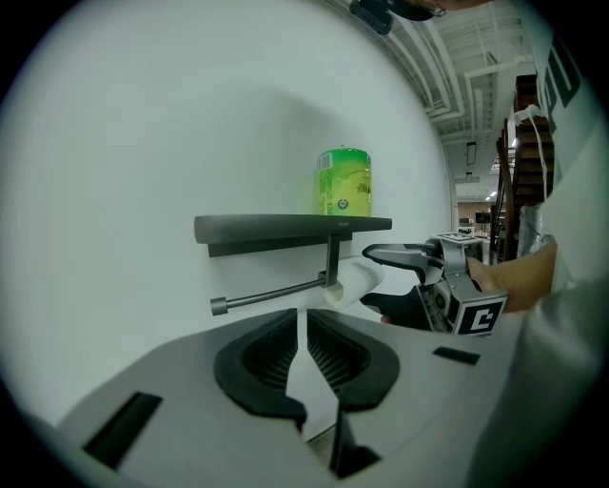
Input: So how far is the surface at x=232, y=279 from the surface at x=306, y=268? A rough figure will do. Don't use digits.
Output: Thirteen centimetres.
Input: Judging by depth only, is the surface at x=193, y=162 nearer to the viewer than the surface at x=306, y=268? Answer yes or no.
Output: Yes.
Input: How far is the surface at x=232, y=279 from where the picture was taken? A rough figure will do. Don't use digits.
Output: Nineteen centimetres.
Input: What is the Euclidean distance between the surface at x=270, y=147 and the surface at x=247, y=277? A rough figure will do. Don't use digits.
Output: Twenty centimetres.
